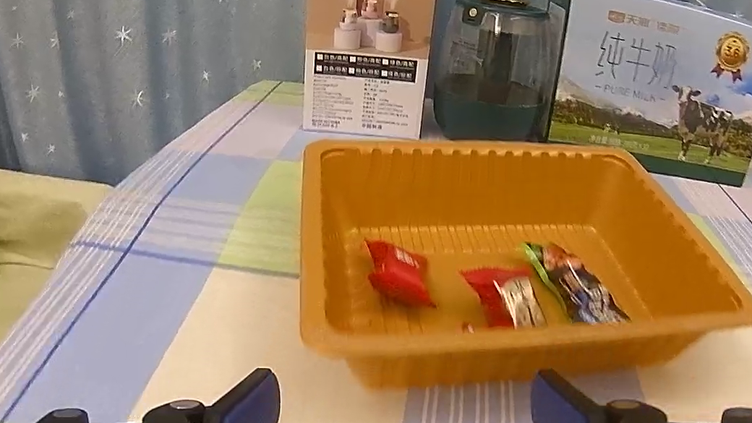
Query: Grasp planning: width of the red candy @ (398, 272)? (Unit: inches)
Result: 1.5 inches
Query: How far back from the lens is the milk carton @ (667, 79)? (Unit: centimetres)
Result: 53.6 centimetres
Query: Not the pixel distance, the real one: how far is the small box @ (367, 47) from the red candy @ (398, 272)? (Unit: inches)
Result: 12.1 inches
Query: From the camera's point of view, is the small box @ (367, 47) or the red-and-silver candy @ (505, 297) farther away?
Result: the small box
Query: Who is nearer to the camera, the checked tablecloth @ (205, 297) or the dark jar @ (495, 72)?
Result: the checked tablecloth
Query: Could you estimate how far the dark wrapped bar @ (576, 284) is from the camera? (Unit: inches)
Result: 14.1 inches
